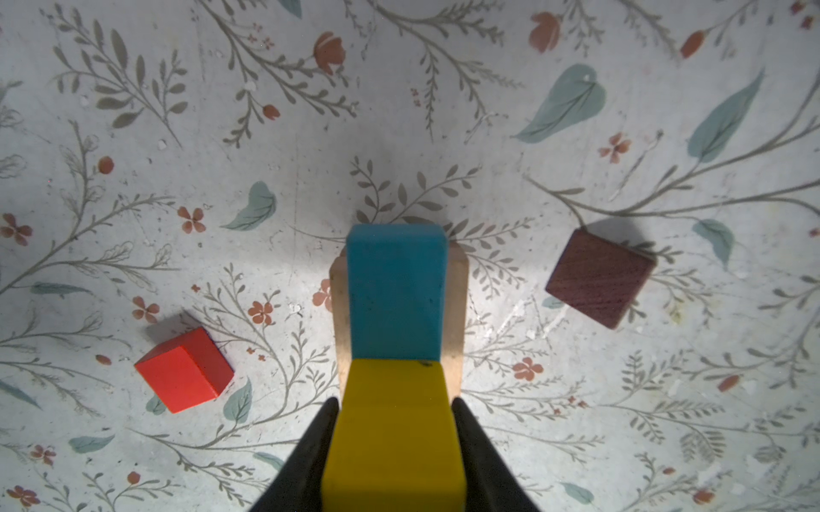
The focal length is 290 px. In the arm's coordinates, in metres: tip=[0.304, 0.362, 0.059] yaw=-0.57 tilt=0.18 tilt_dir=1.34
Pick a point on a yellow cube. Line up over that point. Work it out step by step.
Yellow cube: at (394, 466)
Going straight down, the gripper lands at: (398, 328)
Error right in the image: about 0.003 m
Error up in the image: about 0.018 m (measured parallel to the ground, though from here the point appears below the landing spot)
Image right, in the arm's axes = (cos(yaw), sin(yaw)) = (cos(-0.57), sin(-0.57)) = (0.842, -0.540)
Image up, in the arm's axes = (-sin(yaw), cos(yaw)) = (0.540, 0.842)
Move = error right * image right + error up * image up = 0.003 * (0.842, -0.540) + 0.018 * (0.540, 0.842) = (0.012, 0.014) m
New position = tip + move = (0.304, 0.362) + (0.012, 0.014) = (0.316, 0.376) m
Length of the move = sqrt(0.012^2 + 0.014^2) = 0.018 m
Lined up before the move (within 0.02 m)? 0.018 < 0.02, so yes
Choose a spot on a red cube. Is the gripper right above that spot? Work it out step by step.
Red cube: at (186, 370)
Going straight down, the gripper lands at: (398, 328)
Error right in the image: about -0.098 m
Error up in the image: about -0.013 m
Image right, in the arm's axes = (cos(yaw), sin(yaw)) = (cos(-0.57), sin(-0.57)) = (0.842, -0.540)
Image up, in the arm's axes = (-sin(yaw), cos(yaw)) = (0.540, 0.842)
Move = error right * image right + error up * image up = -0.098 * (0.842, -0.540) + (-0.013) * (0.540, 0.842) = (-0.090, 0.042) m
New position = tip + move = (0.304, 0.362) + (-0.090, 0.042) = (0.214, 0.404) m
Length of the move = sqrt((-0.090)^2 + 0.042^2) = 0.099 m
Lined up (within 0.02 m)? 0.099 >= 0.02, so no
